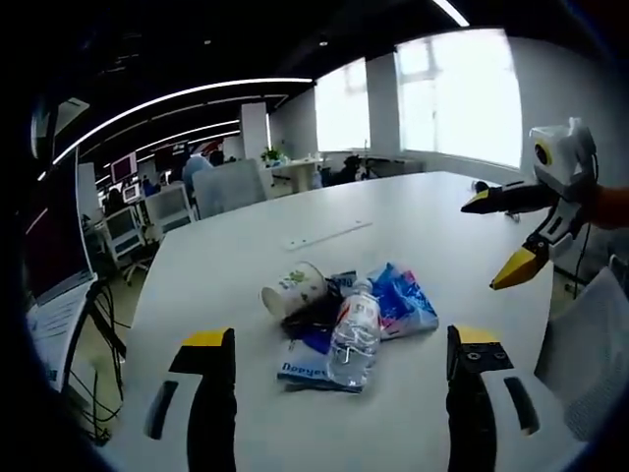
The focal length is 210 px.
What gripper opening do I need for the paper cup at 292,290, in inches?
2.1 in.
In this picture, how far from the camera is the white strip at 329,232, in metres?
0.614 m.
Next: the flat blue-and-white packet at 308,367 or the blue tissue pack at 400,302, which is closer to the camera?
The flat blue-and-white packet.
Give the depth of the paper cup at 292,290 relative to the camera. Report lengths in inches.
10.8 in.
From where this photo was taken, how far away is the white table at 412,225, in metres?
0.627 m.
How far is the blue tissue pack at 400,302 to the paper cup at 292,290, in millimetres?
155 mm.
